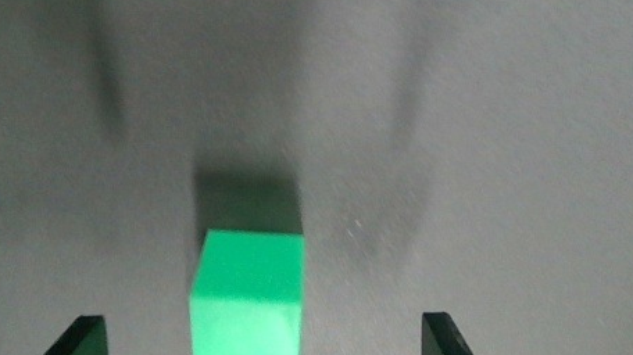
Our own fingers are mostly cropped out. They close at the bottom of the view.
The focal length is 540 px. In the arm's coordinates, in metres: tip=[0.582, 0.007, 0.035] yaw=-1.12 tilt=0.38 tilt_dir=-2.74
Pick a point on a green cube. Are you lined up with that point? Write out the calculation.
Green cube: pixel (250, 305)
Spot straight below the gripper: (267, 336)
Offset right in the picture: about -0.004 m
Offset up in the picture: about 0.012 m
Picture right, in the arm's axes = (cos(yaw), sin(yaw)) = (cos(-1.12), sin(-1.12)) = (0.436, -0.900)
Picture up, in the arm's axes = (-sin(yaw), cos(yaw)) = (0.900, 0.436)
Move = offset right * picture right + offset up * picture up = -0.004 * (0.436, -0.900) + 0.012 * (0.900, 0.436) = (0.009, 0.009) m
Goal = tip + move = (0.582, 0.007) + (0.009, 0.009) = (0.591, 0.016) m
Distance to move = sqrt(0.009^2 + 0.009^2) = 0.013 m
Lined up (within 0.02 m)? 0.013 < 0.02, so yes
